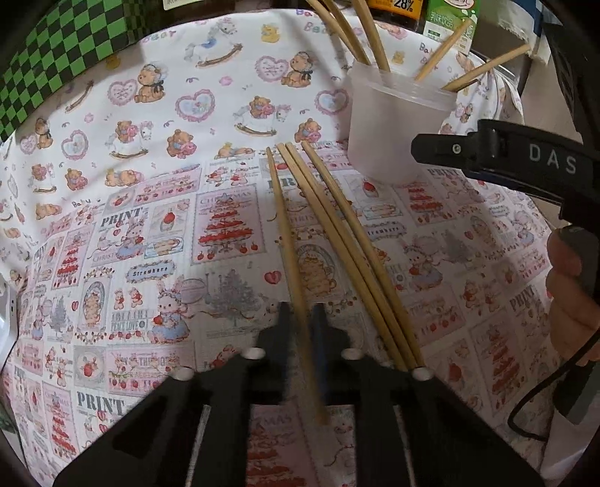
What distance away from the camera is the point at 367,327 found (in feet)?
0.413

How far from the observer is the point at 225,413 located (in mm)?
48

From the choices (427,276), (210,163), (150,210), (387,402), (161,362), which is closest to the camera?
(387,402)

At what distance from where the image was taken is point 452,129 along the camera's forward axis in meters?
0.251

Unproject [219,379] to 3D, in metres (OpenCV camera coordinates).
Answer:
(-0.025, 0.042, 0.062)

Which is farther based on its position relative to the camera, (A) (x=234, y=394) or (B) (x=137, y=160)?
(B) (x=137, y=160)

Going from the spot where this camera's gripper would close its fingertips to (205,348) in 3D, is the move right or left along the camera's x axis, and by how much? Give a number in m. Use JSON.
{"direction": "left", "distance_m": 0.053}

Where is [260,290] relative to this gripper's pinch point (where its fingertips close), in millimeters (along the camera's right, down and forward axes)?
(-23, -10, 8)

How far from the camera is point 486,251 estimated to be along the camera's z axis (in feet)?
0.520

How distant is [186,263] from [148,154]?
0.129 m

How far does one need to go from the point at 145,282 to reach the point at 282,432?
132mm

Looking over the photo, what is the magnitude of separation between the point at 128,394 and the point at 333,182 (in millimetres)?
222

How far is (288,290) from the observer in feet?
0.455

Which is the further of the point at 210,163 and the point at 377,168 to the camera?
the point at 210,163

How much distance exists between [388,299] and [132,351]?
170 millimetres

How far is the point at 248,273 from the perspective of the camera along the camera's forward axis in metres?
0.144

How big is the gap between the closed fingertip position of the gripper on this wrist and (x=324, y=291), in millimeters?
20

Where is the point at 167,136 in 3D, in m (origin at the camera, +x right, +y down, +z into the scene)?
(-0.124, -0.107, 0.173)

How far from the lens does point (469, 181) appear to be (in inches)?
8.52

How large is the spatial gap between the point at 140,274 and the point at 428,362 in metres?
0.203

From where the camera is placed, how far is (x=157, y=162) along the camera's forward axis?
191 mm

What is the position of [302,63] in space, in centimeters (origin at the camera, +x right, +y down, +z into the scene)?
(0.3, -16.4, 15.3)

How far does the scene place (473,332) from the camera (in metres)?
0.120

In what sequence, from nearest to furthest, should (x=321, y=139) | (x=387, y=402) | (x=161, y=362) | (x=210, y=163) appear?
1. (x=387, y=402)
2. (x=161, y=362)
3. (x=210, y=163)
4. (x=321, y=139)

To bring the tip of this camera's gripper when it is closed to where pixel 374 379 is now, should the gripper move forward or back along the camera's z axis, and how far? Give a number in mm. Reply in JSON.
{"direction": "back", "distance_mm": 68}

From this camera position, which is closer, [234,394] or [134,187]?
[234,394]

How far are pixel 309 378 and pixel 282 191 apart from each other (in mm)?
143
